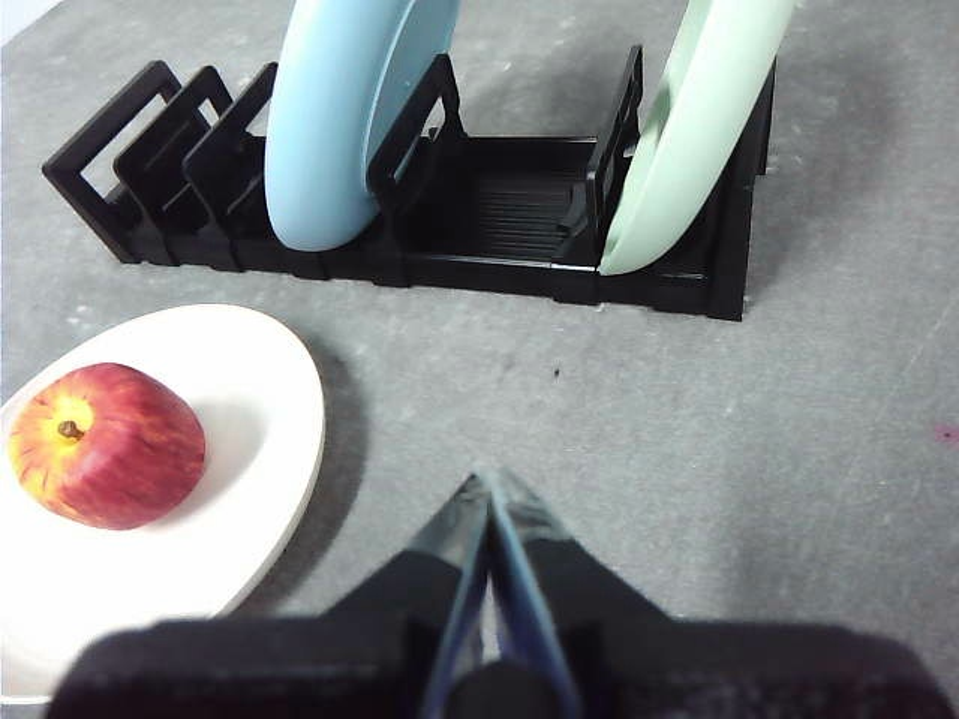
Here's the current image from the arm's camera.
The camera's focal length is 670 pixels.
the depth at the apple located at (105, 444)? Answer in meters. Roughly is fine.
0.27 m
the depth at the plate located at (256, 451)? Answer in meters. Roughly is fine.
0.33 m
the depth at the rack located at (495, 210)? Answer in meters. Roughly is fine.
0.40 m
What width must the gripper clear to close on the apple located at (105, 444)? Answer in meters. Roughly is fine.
0.07 m
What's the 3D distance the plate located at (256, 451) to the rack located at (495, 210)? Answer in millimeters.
192 mm
